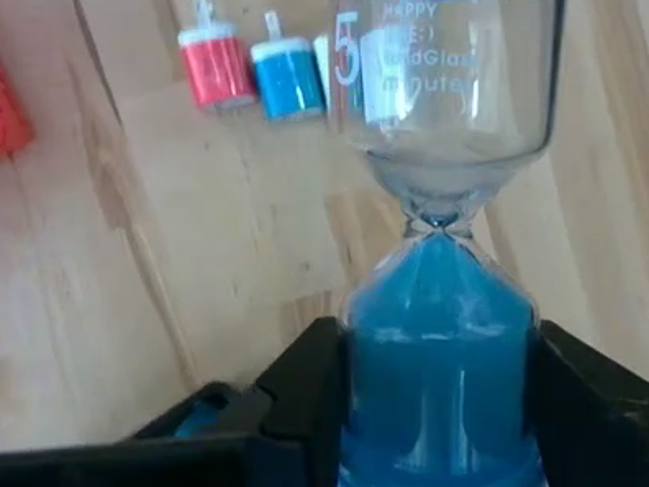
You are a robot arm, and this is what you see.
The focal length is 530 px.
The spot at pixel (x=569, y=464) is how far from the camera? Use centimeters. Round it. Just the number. 8
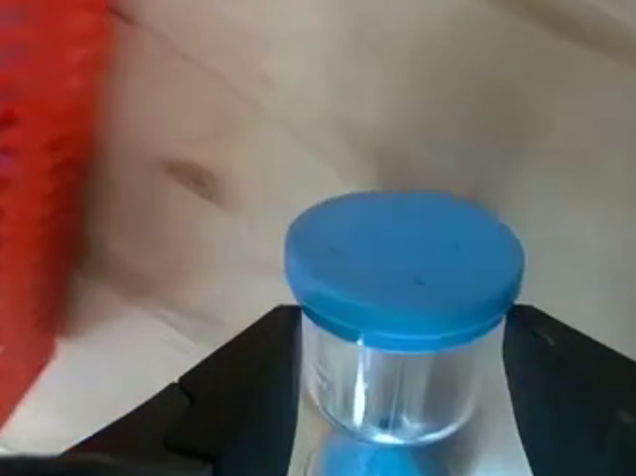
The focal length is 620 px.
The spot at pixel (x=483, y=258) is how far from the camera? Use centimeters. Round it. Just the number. 10
